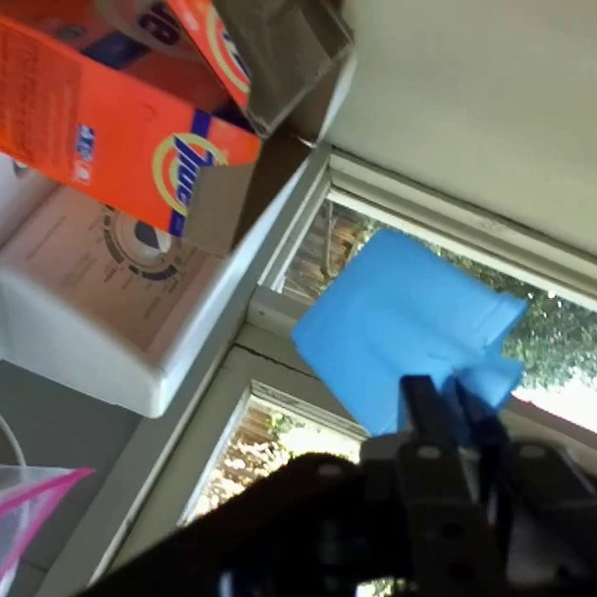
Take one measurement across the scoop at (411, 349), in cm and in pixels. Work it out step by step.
Physical size ~ 4.7 cm
Endpoints: (352, 417), (475, 278)
Apparent size = sqrt((475 - 352)**2 + (417 - 278)**2) = 186 px
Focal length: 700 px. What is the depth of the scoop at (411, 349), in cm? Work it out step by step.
Depth = focal length * physical size / apparent size = 700 * 4.7 / 186 = 17.7 cm
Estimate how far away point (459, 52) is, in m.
1.062
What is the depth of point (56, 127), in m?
0.489
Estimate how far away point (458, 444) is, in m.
0.135
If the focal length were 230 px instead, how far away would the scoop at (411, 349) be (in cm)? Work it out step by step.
Depth = focal length * physical size / apparent size = 230 * 4.7 / 186 = 5.8 cm
